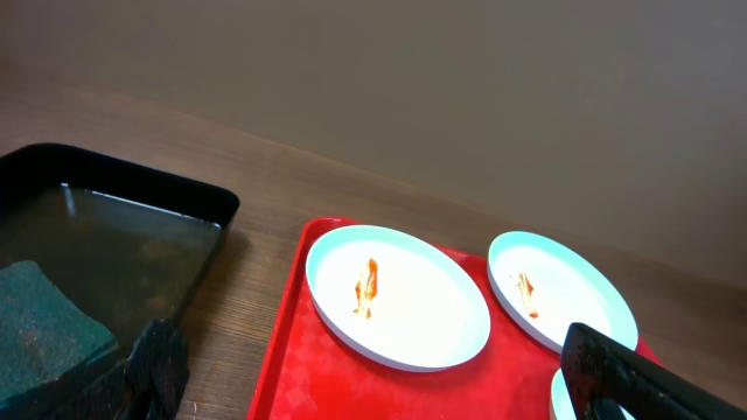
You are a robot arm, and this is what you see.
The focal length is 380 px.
Q1. by how far is the tray at (339, 373) above or below the gripper axis in the wrist cam image
Use cm. Return JSON. Count down as positive.
A1. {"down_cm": 16.2}

Q2. How far is it from the fingertips to the sponge at (47, 333), in cm? Return JSON.
A2. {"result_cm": 22.3}

Q3. Looking down the gripper's axis, how far ahead of the tips is the back plate at (560, 288), in cm? Return JSON.
A3. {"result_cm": 31.1}

Q4. Checking alignment with the back plate at (560, 288): does the arm go left or right? Return JSON.
A4. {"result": "right"}

Q5. What's the approach-axis offset to the tray at (339, 373) from the fingertips, in cm? Return JSON.
A5. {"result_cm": 13.0}

Q6. Sideways move to line up with the tray at (339, 373), please. Use cm. Return JSON. Positive means right.
A6. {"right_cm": -2.6}

